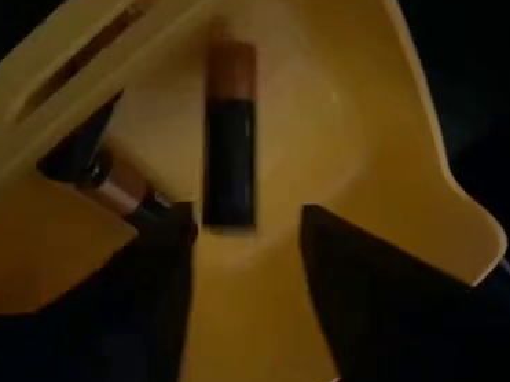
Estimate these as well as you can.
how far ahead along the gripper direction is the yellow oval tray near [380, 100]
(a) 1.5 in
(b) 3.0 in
(a)
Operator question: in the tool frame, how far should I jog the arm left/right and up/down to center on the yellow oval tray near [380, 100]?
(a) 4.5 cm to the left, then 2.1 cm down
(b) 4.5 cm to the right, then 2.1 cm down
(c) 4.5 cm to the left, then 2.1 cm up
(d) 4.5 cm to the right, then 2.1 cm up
(d)
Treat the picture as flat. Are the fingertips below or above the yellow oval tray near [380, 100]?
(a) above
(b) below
(b)
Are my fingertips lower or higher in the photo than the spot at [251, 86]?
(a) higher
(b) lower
(b)
